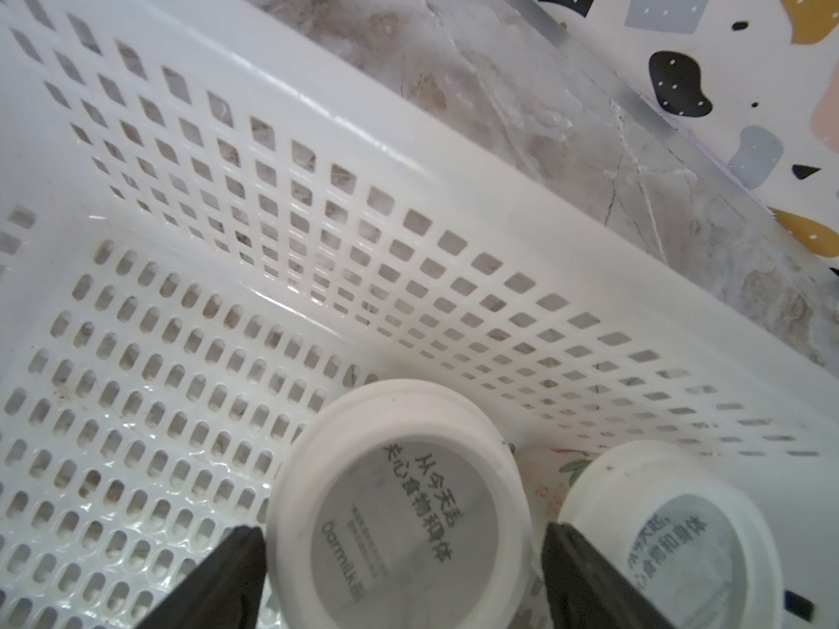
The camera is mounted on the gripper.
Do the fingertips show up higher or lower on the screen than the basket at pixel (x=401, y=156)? lower
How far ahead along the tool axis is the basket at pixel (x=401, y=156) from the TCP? 0.028 metres
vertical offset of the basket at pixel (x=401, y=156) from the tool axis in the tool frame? up: 0.083 metres
